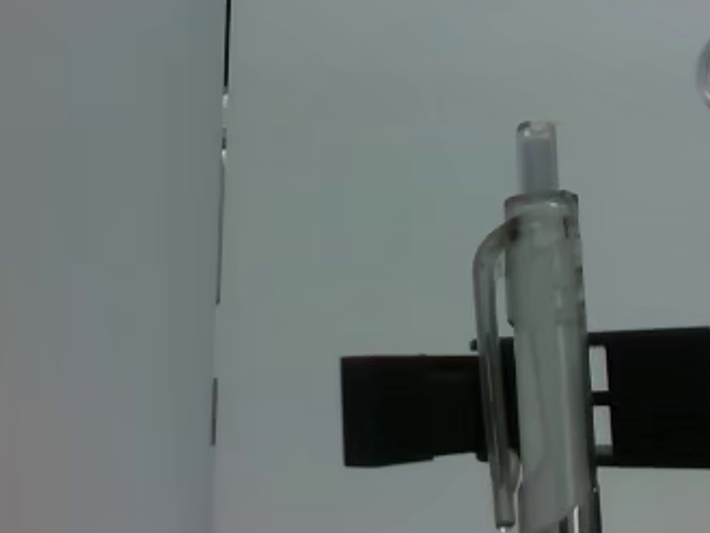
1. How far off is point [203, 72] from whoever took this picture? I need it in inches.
33.4 inches
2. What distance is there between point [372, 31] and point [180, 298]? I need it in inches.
8.4 inches
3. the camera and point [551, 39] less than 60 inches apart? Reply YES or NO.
YES
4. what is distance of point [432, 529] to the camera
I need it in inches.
32.2 inches
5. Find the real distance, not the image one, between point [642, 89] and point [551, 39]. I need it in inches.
2.5 inches
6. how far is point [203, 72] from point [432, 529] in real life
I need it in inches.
12.8 inches
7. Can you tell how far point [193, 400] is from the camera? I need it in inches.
33.0 inches
